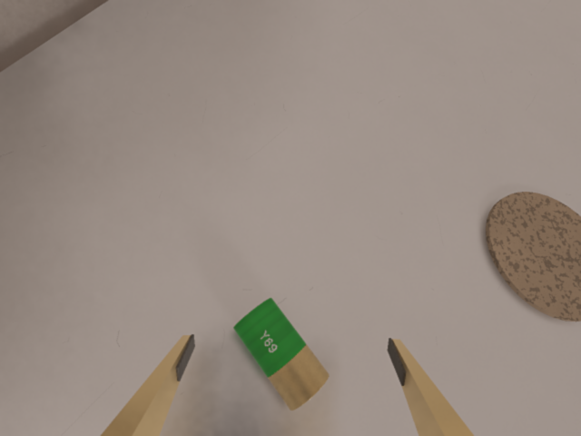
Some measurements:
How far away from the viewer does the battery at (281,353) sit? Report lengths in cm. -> roughly 15.4 cm
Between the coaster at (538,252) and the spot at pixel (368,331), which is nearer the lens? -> the spot at pixel (368,331)
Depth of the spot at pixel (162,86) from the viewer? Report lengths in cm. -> roughly 24.7 cm
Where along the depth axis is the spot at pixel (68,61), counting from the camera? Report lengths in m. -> roughly 0.243 m
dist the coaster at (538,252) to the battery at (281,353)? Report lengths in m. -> roughly 0.209 m
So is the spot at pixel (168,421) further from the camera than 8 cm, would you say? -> yes
